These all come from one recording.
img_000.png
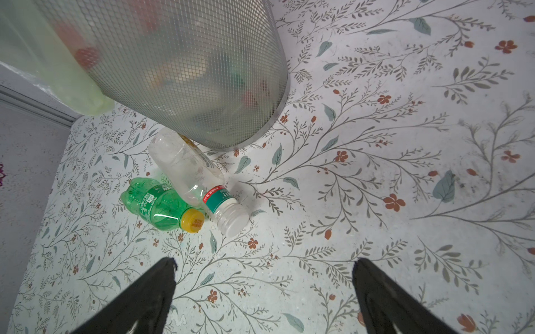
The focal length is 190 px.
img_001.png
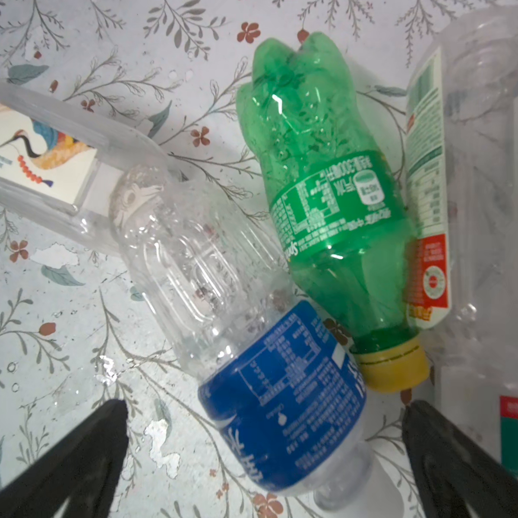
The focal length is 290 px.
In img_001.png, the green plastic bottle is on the right.
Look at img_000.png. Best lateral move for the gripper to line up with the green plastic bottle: left.
